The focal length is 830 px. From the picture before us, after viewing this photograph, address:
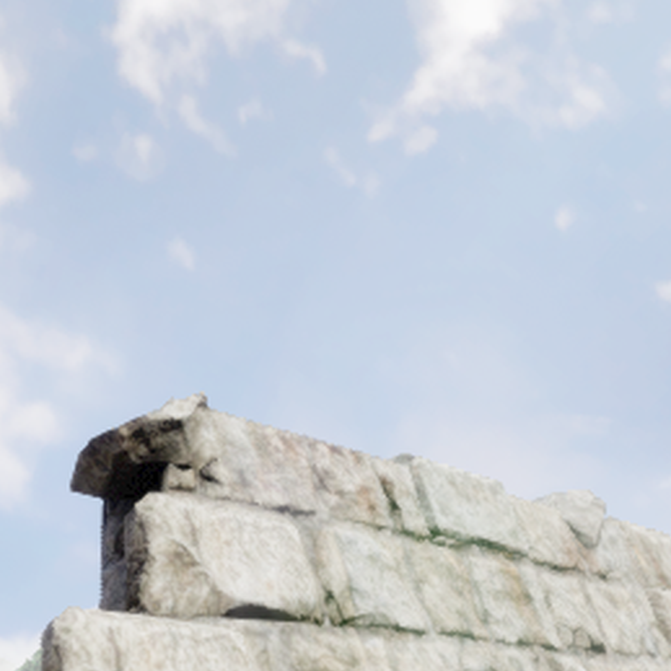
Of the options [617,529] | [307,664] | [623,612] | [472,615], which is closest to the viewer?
[307,664]

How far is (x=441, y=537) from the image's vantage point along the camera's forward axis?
3.61 meters

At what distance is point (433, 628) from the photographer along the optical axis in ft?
10.5

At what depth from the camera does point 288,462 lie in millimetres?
3091

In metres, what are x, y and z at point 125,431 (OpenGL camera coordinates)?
(-0.67, -0.33, -2.54)

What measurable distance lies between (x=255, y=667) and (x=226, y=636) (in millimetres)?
164

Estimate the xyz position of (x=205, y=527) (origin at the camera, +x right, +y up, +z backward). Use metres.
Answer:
(-0.41, -0.62, -2.49)

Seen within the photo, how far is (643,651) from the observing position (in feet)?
14.6

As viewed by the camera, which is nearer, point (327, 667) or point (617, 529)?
point (327, 667)

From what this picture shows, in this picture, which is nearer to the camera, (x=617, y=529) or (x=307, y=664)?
(x=307, y=664)

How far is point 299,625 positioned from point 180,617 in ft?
1.65

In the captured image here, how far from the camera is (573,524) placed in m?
4.62

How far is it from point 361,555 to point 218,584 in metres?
0.84

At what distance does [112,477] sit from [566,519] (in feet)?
9.29

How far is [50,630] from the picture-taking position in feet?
6.51

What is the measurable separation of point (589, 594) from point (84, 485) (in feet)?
9.15

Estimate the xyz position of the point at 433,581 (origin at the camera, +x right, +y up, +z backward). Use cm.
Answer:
(37, -103, -338)

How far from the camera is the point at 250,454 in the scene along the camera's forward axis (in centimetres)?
294

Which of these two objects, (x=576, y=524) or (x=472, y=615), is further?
(x=576, y=524)

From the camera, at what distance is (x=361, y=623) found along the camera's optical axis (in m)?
2.89

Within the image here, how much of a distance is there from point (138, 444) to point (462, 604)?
64.4 inches

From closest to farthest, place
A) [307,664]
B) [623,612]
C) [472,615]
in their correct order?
[307,664] → [472,615] → [623,612]

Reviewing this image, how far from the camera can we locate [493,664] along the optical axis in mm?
3367
